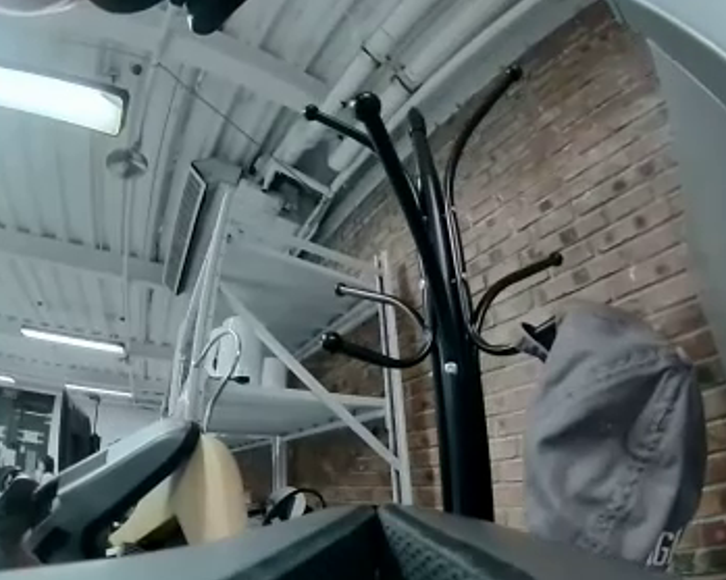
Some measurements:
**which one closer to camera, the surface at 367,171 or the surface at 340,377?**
The surface at 340,377.

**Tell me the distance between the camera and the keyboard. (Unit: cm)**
I'd need a view that shows the keyboard, and this one doesn't.

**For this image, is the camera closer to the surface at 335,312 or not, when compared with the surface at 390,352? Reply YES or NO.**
NO.

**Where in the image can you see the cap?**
612,429

